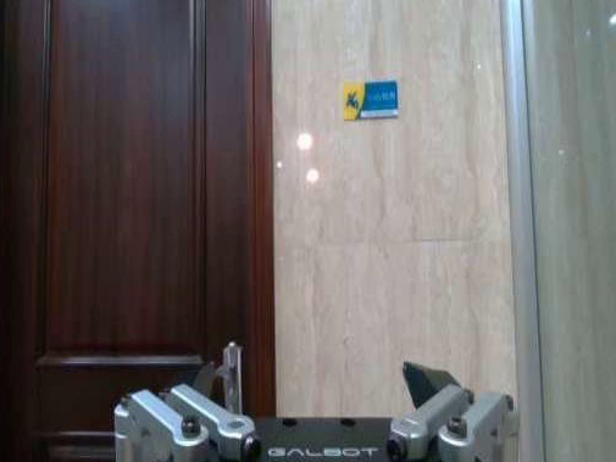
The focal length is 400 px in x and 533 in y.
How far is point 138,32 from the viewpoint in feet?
3.38

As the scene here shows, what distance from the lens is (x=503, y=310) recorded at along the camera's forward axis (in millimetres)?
835

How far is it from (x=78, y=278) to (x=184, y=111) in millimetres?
423

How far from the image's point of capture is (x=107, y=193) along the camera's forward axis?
99.5cm

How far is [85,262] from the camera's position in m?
0.98

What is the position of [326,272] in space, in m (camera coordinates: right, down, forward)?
(0.039, 0.068, 0.859)

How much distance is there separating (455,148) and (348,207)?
254 millimetres

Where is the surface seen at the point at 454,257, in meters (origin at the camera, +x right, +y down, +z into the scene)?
(0.311, 0.043, 0.851)

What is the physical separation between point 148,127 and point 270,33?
37.4 centimetres

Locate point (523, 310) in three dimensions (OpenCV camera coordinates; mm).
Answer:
(437, 121, 812)

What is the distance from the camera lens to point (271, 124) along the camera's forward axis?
875mm

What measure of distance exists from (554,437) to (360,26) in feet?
2.46

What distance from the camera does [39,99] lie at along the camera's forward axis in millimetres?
1023

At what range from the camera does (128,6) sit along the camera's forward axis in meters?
1.04

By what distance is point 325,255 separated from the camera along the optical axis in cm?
86.3

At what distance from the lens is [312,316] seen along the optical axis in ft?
2.79

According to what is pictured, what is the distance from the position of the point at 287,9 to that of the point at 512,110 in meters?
0.53

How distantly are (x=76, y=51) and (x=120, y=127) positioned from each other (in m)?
0.21
